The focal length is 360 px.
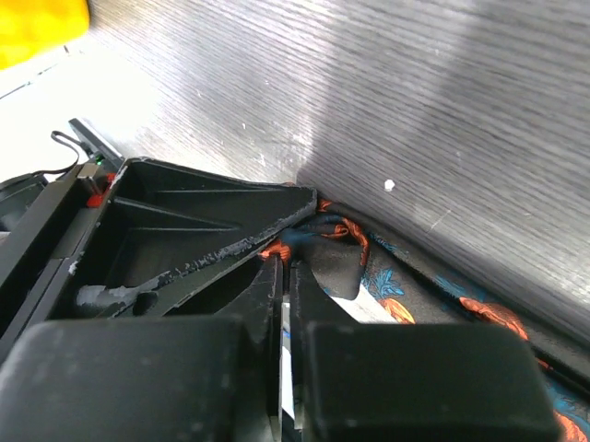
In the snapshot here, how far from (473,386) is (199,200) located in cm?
13.6

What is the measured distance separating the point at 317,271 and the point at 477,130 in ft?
0.27

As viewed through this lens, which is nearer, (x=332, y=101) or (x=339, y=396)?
(x=339, y=396)

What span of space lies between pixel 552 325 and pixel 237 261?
4.21 inches

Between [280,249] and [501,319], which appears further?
[280,249]

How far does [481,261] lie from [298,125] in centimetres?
8.2

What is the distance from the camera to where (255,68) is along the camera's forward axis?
139 mm

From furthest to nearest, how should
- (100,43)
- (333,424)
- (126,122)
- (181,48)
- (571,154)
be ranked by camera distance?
(126,122) → (100,43) → (181,48) → (571,154) → (333,424)

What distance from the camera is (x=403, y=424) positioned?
0.097 feet

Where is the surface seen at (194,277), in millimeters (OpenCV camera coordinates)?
(-37, 21, 130)

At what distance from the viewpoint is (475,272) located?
121 millimetres

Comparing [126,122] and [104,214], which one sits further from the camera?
[126,122]

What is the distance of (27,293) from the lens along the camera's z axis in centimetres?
10.9

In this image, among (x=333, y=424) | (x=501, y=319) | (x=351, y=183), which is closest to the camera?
(x=333, y=424)

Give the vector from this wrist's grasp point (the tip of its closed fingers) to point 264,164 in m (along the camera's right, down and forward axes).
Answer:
(-0.013, -0.046, 0.031)

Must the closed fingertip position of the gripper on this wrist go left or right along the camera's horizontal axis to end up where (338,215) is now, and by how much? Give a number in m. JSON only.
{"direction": "right", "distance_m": 0.021}

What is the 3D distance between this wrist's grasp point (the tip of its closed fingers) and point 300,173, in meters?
0.04

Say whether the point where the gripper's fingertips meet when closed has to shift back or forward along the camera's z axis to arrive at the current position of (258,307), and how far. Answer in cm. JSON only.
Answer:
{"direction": "back", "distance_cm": 6.1}

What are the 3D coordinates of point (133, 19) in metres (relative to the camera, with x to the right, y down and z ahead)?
(-0.085, -0.104, 0.185)

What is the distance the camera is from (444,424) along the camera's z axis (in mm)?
29

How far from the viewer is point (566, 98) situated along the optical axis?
2.88 inches

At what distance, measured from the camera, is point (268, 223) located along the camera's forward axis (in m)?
0.14

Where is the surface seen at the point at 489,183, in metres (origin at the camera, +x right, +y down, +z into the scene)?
(0.053, -0.010, 0.097)

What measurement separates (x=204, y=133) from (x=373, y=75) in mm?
130

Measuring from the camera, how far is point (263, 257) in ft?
0.48

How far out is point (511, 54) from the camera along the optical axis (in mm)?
75

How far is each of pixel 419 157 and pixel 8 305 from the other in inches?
5.09
